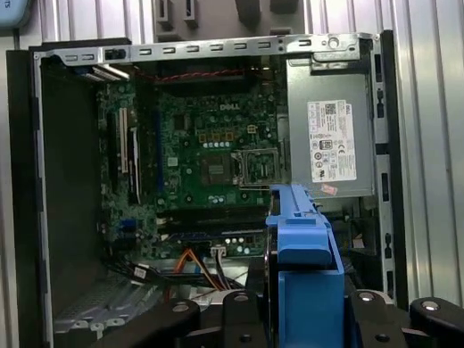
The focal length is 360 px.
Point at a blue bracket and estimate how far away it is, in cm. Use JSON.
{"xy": [310, 271], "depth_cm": 11.9}
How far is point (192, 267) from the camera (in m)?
0.44
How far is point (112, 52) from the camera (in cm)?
32.4
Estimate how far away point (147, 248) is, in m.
0.47
